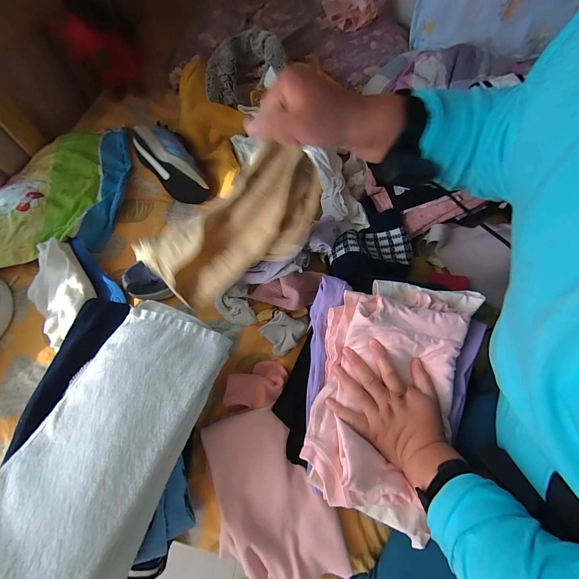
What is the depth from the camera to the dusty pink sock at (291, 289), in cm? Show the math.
Opposite edges: (251, 298), (323, 274)
Actual size across the view ≈ 13.9 cm
Size in pixels = sqrt((323 - 251)^2 + (298 - 274)^2) = 76 px
Focal length ≈ 270 px
Depth = focal length * actual size / size in pixels = 270 * 13.9 / 76 = 49.4 cm
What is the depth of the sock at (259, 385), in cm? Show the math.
Opposite edges: (223, 402), (287, 374)
Actual size across the view ≈ 11.5 cm
Size in pixels = sqrt((287 - 223)^2 + (402 - 374)^2) = 70 px
Depth = focal length * actual size / size in pixels = 270 * 11.5 / 70 = 44.4 cm
